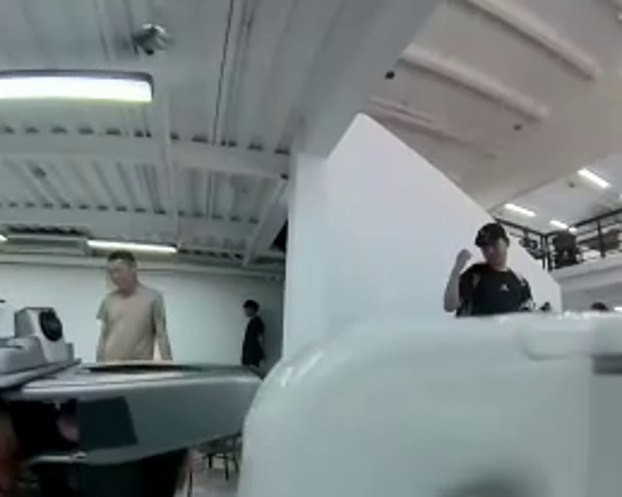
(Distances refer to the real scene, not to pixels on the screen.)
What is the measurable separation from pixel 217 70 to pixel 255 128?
0.63m

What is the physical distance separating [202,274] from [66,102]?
2.77 metres

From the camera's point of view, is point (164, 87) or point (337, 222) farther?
point (337, 222)

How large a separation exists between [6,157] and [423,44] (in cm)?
536.4

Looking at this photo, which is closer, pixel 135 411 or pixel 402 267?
pixel 135 411

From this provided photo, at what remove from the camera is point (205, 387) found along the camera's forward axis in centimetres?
11.9

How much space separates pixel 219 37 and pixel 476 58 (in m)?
4.79

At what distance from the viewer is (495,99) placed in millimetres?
5779

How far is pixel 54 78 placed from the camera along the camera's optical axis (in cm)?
170.1

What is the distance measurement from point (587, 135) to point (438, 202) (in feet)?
12.12

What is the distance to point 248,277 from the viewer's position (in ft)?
15.89

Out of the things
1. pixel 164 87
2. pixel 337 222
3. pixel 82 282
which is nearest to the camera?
pixel 164 87

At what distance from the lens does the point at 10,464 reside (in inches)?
4.12

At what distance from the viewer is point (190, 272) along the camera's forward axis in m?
4.63

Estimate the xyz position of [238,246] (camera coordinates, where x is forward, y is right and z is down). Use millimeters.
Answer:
(4644, -921, -46)

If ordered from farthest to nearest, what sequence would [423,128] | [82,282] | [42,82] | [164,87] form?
[423,128]
[82,282]
[164,87]
[42,82]

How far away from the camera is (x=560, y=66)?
497.8 centimetres

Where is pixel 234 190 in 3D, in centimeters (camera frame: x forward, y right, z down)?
(371.1, -77.4, -60.1)

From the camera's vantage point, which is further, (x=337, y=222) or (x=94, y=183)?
(x=94, y=183)

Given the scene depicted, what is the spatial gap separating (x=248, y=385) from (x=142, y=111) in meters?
2.91

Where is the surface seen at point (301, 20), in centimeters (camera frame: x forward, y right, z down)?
(187.5, -4.1, -122.8)

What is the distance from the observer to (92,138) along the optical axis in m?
2.72

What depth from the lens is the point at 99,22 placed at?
174.1 centimetres
